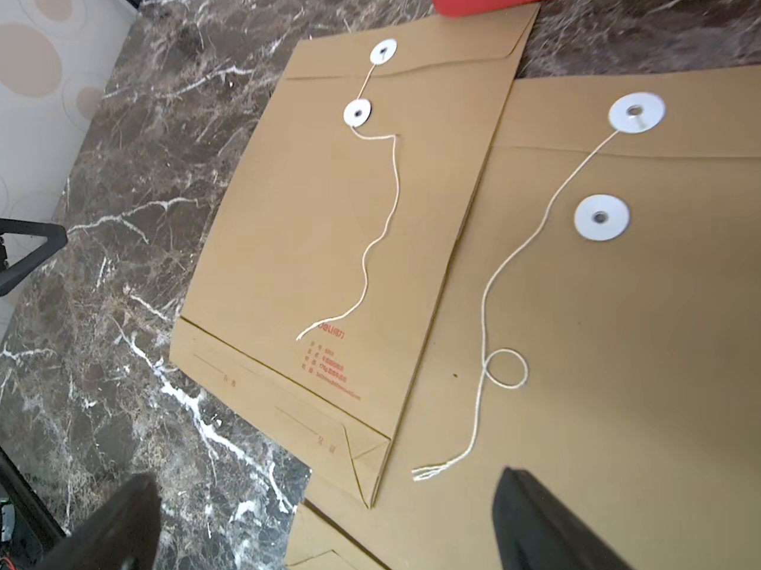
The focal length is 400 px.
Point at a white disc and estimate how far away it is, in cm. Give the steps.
Location: (602, 215)
Opposite edges: (601, 194), (601, 241)
Span in the image = 241 - 194 = 47 px
Physical span ≈ 2.5 cm
Distance = focal length * physical span / span in the image = 400 * 2.5 / 47 = 21.3 cm
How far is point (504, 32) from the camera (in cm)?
28.4
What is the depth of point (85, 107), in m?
0.734
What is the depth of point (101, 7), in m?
0.737
